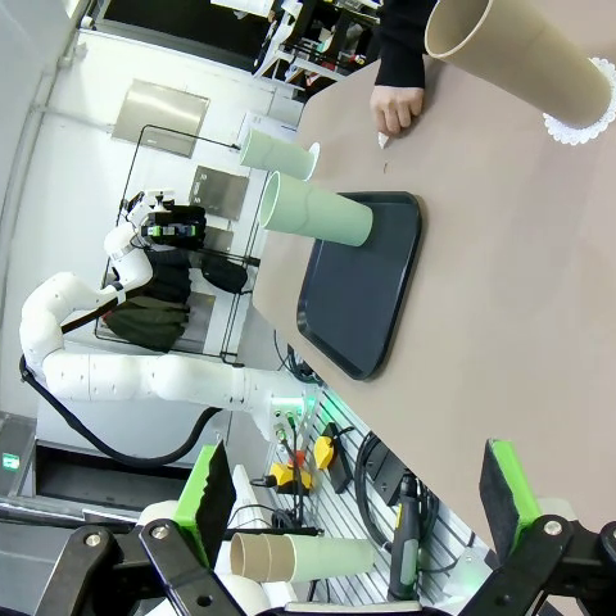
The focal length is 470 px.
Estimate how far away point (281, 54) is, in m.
2.84
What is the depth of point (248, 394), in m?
1.09
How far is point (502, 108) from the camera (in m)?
0.47
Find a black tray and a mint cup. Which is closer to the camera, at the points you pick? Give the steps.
Black tray: at (352, 294), depth ≈ 71.9 cm
Mint cup: at (298, 208), depth ≈ 63.4 cm
Depths: 63.4 < 71.9
Answer: mint cup
